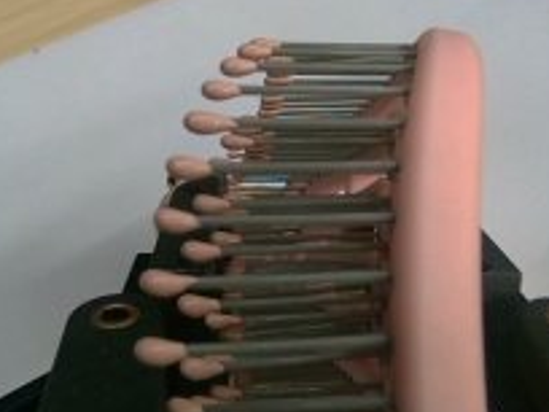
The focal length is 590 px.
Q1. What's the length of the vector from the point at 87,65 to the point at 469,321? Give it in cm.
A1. 30.5 centimeters

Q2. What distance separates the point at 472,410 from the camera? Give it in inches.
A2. 2.4 inches

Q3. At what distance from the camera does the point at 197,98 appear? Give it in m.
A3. 0.334 meters

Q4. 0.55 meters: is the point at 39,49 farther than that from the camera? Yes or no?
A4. no

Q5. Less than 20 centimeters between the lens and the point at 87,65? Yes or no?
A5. no

